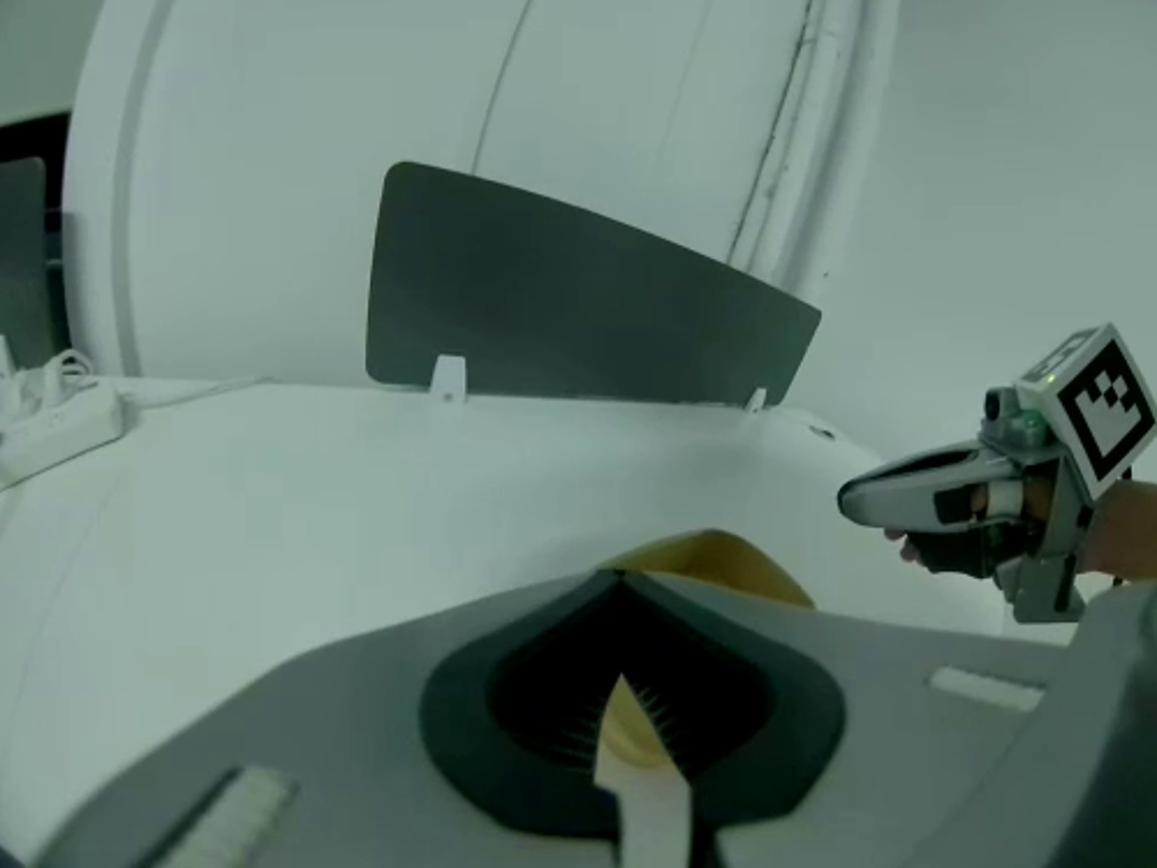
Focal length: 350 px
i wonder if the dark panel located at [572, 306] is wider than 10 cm Yes
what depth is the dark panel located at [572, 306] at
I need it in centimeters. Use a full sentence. The dark panel located at [572, 306] appears at a camera distance of 42.1 cm.
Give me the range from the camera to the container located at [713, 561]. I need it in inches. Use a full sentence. The distance between the lens and the container located at [713, 561] is 10.1 in.
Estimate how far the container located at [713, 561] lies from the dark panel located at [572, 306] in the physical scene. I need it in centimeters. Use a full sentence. In the real scene, the dark panel located at [572, 306] and the container located at [713, 561] are separated by 32.1 cm, point to point.
